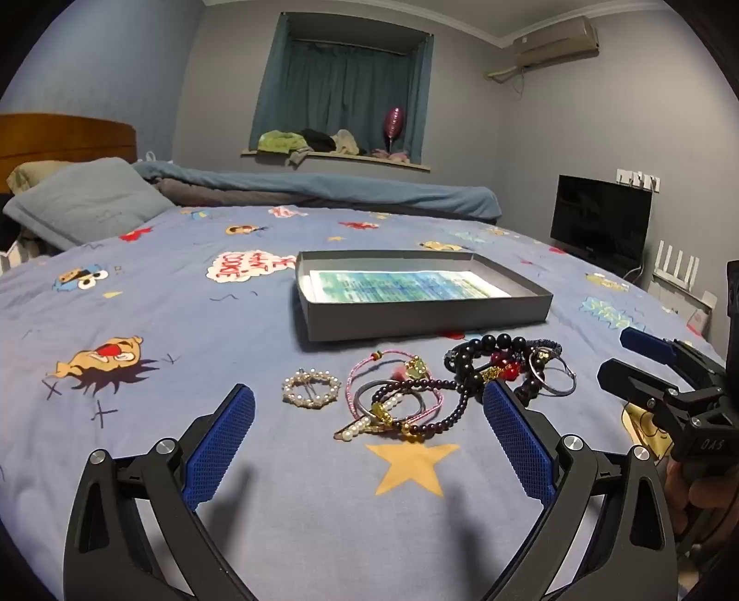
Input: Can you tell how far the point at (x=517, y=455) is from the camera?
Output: Roughly 75mm.
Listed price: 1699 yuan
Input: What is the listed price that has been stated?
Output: The listed price is 1699 yuan.
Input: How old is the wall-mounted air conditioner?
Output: The age of the air conditioner cannot be determined from the photograph.
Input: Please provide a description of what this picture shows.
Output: The picture shows a bedroom in which several bracelets and a shallow grey box lie on a blue, cartoon-patterned bedspread, with black and blue gripper jaws in the foreground.
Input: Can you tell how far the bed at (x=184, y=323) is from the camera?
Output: Roughly 237mm.
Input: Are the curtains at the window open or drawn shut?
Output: The curtains are drawn shut.
